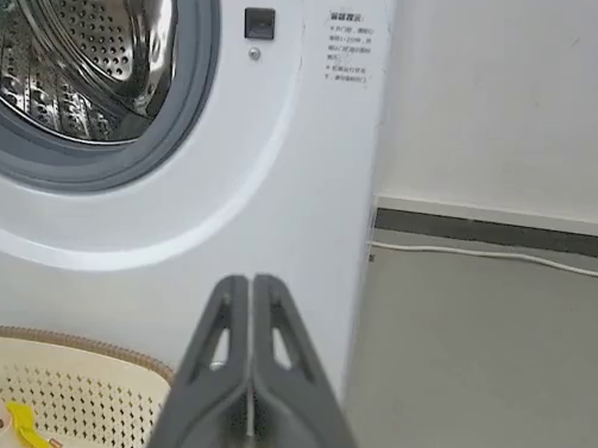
Input: Which has the larger distance to the camera, the spot at pixel [314, 80] or the spot at pixel [107, 184]?
Output: the spot at pixel [107, 184]
Input: How far into the scene is the spot at pixel [583, 73], counting from the camera? Report lengths in centimetres.
Output: Its depth is about 91.0 centimetres.
Input: If I'm looking through this camera, how far away is the spot at pixel [269, 43]? Report lengths in centimetres.
Output: Depth: 44.0 centimetres.
